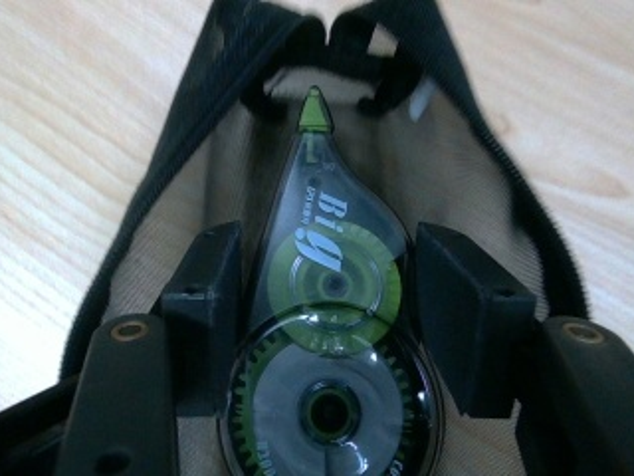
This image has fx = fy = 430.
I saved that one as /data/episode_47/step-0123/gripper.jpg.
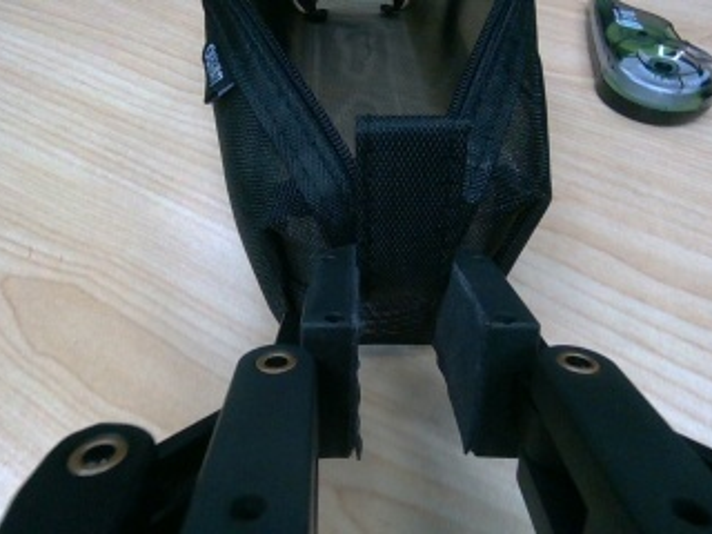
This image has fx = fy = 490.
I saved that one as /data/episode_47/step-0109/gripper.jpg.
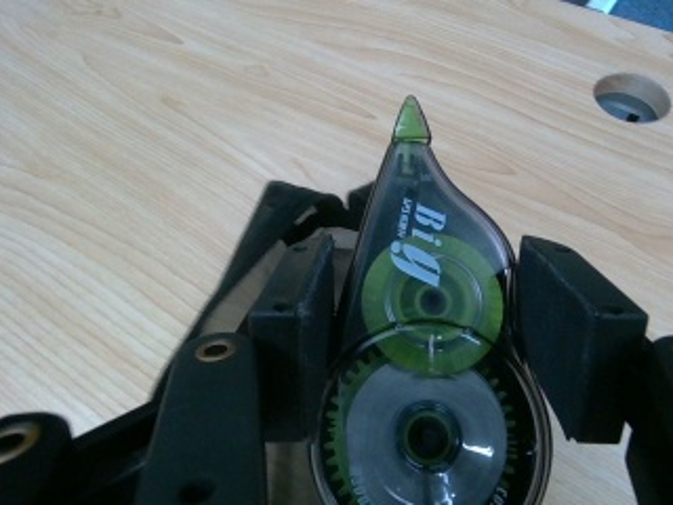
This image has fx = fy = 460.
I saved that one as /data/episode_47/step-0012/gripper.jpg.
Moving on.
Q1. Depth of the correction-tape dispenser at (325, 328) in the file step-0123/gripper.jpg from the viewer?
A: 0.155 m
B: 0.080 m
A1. B

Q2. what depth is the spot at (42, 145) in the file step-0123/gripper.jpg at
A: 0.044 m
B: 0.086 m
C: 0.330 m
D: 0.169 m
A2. D

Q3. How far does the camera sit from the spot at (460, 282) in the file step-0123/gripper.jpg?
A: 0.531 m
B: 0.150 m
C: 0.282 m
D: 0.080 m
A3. D

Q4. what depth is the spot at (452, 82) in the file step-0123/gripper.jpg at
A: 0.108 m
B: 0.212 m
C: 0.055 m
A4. A

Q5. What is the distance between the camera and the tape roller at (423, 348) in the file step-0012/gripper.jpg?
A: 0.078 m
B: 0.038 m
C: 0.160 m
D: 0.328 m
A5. A

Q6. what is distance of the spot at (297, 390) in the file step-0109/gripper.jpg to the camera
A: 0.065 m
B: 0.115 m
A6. A

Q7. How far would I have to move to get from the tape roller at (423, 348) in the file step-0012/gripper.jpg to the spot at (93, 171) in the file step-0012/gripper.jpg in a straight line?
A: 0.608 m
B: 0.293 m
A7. B

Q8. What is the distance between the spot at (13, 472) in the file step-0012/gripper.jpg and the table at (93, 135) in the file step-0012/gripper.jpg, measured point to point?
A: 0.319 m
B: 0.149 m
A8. A

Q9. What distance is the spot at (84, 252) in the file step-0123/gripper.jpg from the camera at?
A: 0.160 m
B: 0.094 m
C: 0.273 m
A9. A

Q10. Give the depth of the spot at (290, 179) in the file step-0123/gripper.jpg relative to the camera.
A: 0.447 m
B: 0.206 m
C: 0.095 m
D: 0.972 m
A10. C

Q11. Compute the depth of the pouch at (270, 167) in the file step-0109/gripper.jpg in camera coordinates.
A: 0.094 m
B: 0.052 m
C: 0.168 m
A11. A

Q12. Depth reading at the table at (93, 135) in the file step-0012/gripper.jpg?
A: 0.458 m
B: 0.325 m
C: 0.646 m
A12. B

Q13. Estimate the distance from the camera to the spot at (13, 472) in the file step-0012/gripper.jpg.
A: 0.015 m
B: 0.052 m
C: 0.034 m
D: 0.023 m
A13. B

